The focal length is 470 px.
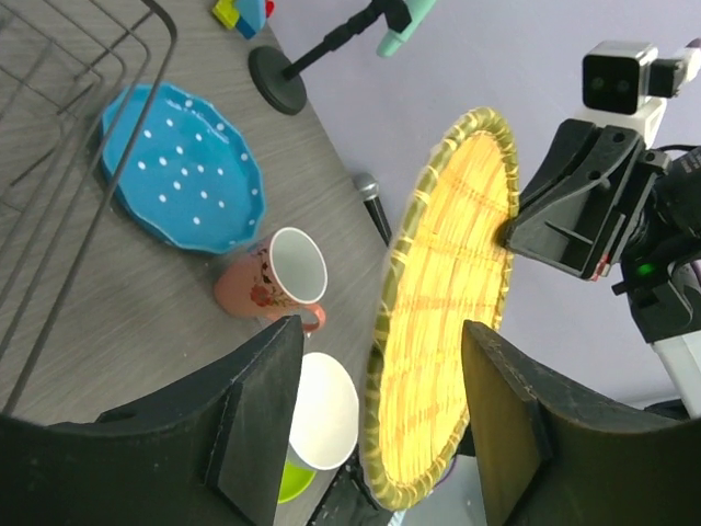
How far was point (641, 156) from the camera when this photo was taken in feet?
0.966

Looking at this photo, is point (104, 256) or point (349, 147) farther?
point (349, 147)

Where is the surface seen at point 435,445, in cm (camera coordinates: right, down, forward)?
(4.1, 8.8, 22.5)

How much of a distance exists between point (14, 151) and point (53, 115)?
0.181 ft

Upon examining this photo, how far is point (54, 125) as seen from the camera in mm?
445

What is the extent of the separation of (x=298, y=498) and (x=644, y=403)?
67.8 centimetres

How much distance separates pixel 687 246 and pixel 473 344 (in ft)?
1.123

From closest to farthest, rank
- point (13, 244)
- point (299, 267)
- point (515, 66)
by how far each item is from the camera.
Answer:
point (13, 244) → point (299, 267) → point (515, 66)

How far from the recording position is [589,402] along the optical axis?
0.075 meters

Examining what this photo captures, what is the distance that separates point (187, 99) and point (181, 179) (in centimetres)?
10.0

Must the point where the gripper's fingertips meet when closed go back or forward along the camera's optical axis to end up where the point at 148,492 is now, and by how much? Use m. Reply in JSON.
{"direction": "back", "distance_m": 0.092}

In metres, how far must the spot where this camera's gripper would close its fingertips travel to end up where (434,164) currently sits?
0.061

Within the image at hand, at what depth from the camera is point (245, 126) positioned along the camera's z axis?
655mm

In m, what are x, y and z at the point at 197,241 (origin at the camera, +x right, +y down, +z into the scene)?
(-0.161, -0.023, 0.515)

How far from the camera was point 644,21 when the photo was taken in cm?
60.3

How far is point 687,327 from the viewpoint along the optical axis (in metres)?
0.378

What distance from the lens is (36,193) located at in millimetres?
400

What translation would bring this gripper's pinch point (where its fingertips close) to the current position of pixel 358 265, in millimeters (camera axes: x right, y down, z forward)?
(6, -15, 614)

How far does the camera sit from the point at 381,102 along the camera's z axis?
0.800 m

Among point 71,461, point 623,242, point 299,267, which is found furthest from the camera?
point 299,267

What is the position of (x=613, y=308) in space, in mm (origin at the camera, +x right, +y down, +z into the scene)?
(455, 78, 780)

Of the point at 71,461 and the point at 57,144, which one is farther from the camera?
the point at 57,144

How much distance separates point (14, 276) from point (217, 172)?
25.9 centimetres

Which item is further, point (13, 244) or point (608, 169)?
point (13, 244)

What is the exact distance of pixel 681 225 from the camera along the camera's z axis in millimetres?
348

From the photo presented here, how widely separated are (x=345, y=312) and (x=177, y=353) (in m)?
0.278

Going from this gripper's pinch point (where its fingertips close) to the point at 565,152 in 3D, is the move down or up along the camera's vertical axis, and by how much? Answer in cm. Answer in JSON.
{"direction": "up", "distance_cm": 9.3}
